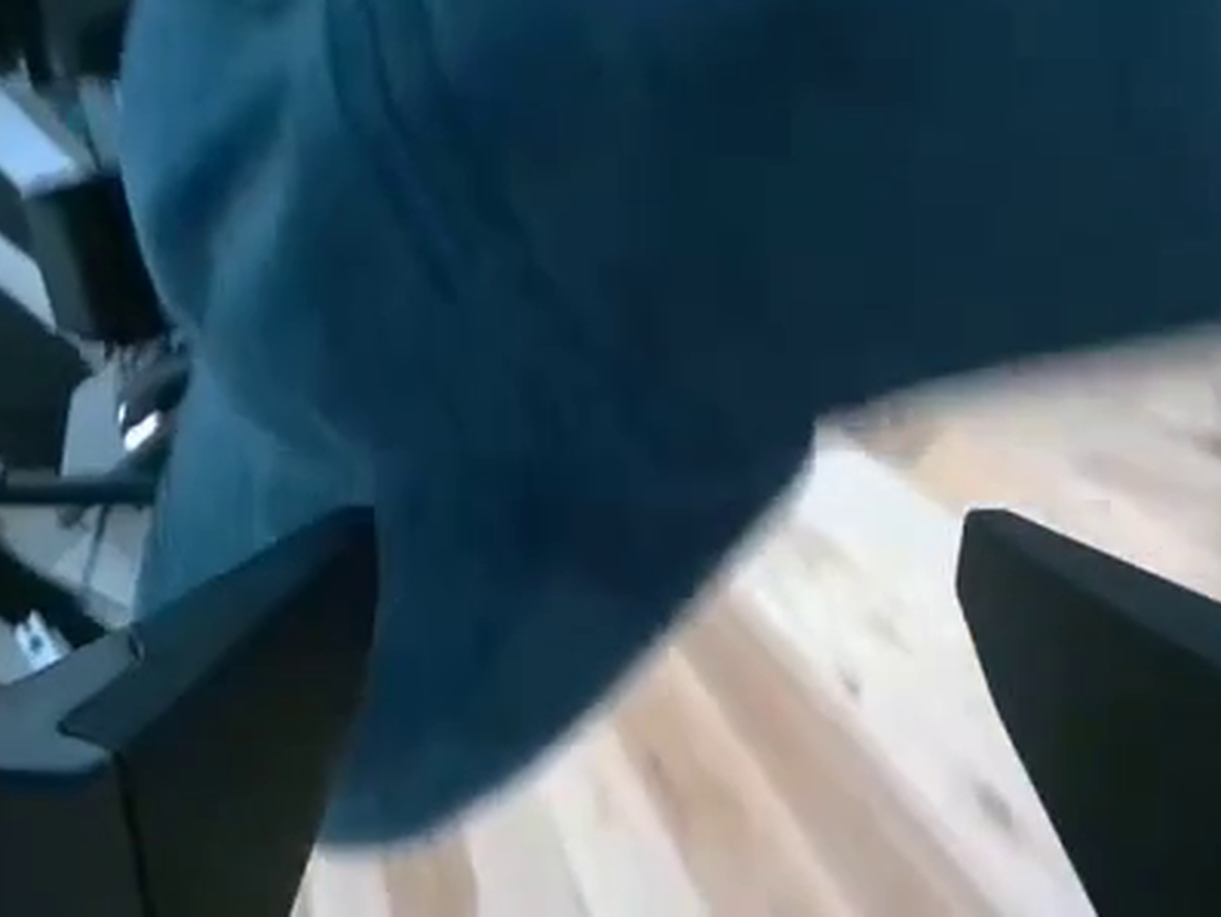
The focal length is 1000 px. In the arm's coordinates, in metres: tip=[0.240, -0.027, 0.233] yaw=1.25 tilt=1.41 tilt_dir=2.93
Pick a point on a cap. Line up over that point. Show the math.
Cap: pixel (725, 213)
Where the gripper would land: (670, 544)
Gap right in the image ≈ 0.023 m
Gap up in the image ≈ -0.001 m
Image right, in the arm's axes = (cos(yaw), sin(yaw)) = (cos(1.25), sin(1.25)) = (0.315, 0.949)
Image up, in the arm's axes = (-sin(yaw), cos(yaw)) = (-0.949, 0.315)
Move = gap right × image right + gap up × image up = 0.023 × (0.315, 0.949) + (-0.001) × (-0.949, 0.315) = (0.008, 0.022) m
Goal = tip + move = (0.240, -0.027) + (0.008, 0.022) = (0.248, -0.005) m
Distance to move = √(0.008² + 0.022²) = 0.023 m
Lined up already (within 0.02 m)? 0.023 ≥ 0.02, so no
